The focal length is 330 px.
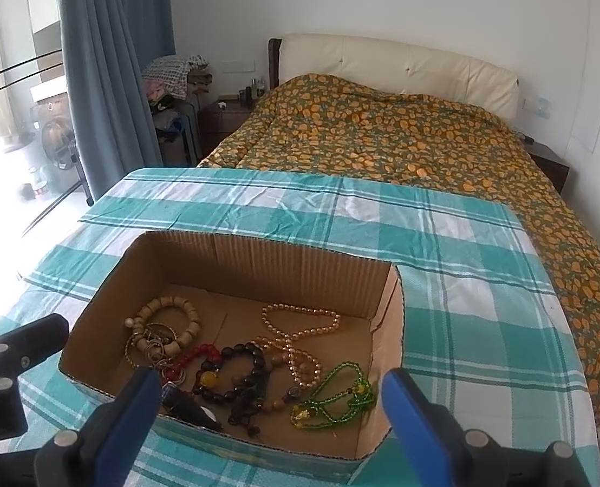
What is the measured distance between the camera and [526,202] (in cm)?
124.0

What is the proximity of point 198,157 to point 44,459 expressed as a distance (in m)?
2.560

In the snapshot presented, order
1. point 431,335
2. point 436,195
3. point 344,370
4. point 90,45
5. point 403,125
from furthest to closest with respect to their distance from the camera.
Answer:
1. point 403,125
2. point 90,45
3. point 436,195
4. point 431,335
5. point 344,370

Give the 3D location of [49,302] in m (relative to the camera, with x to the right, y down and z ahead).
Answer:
(-0.376, 0.080, 0.391)

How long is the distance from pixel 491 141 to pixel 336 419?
6.579 feet

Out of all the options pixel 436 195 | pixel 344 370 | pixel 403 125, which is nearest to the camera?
pixel 344 370

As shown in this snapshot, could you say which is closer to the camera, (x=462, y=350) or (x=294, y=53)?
(x=462, y=350)

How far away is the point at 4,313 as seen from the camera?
1.201 feet

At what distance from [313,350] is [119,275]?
0.763ft

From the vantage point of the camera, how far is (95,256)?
478mm

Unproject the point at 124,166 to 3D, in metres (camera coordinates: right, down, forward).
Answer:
(-0.985, -0.461, 1.676)

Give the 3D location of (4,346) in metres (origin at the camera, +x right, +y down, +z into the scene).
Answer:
(-0.115, 0.037, 0.087)

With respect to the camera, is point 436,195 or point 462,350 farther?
point 436,195

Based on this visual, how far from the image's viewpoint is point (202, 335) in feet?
1.179

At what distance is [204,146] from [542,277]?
2429 millimetres

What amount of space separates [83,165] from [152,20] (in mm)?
1305

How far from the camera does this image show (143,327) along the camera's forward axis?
1.131 ft

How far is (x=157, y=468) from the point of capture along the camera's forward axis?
0.771 ft

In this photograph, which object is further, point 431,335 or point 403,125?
point 403,125

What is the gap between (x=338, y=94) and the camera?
189.0cm

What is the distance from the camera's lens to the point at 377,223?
548 millimetres

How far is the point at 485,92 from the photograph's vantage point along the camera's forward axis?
6.052 ft

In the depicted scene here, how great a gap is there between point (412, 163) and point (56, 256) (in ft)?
4.660
